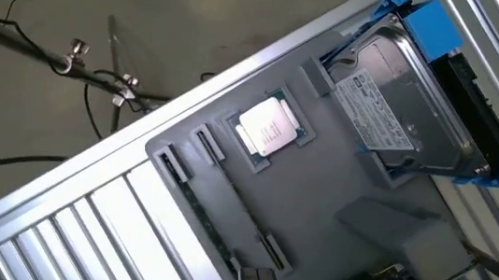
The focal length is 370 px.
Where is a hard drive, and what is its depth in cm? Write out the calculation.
Location: (398, 108)
Edge pixels: (356, 40), (437, 173)
Size in pixels = sqrt((437 - 356)^2 + (173 - 40)^2) = 156 px
Physical size ≈ 9.8 cm
Distance = focal length * physical size / size in pixels = 370 * 9.8 / 156 = 23.2 cm
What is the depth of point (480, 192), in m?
0.336
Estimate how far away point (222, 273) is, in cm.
32.1
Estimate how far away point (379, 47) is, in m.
0.208
